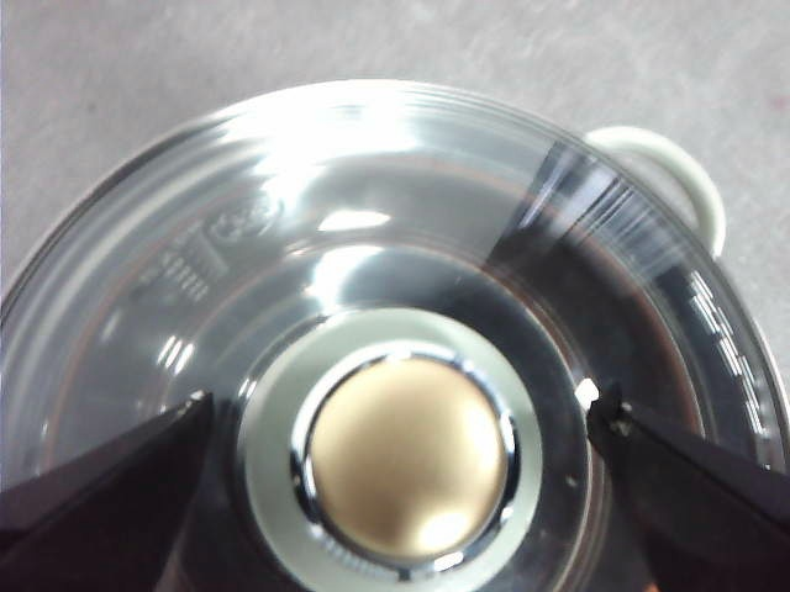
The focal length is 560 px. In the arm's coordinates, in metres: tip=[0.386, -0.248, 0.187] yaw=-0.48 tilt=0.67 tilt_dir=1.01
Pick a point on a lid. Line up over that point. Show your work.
Lid: pixel (325, 241)
Spot straight below the gripper: (403, 409)
Gap right in the picture ≈ -0.024 m
Gap up in the picture ≈ 0.063 m
Picture right, in the arm's axes = (cos(yaw), sin(yaw)) = (cos(-0.48), sin(-0.48)) = (0.887, -0.462)
Picture up, in the arm's axes = (-sin(yaw), cos(yaw)) = (0.462, 0.887)
Move = gap right × picture right + gap up × picture up = -0.024 × (0.887, -0.462) + 0.063 × (0.462, 0.887) = (0.008, 0.067) m
Target = tip + move = (0.386, -0.248) + (0.008, 0.067) = (0.394, -0.181) m
Length of the move = √(0.008² + 0.067²) = 0.067 m
Lined up before the move (within 0.02 m)? 0.067 ≥ 0.02, so no
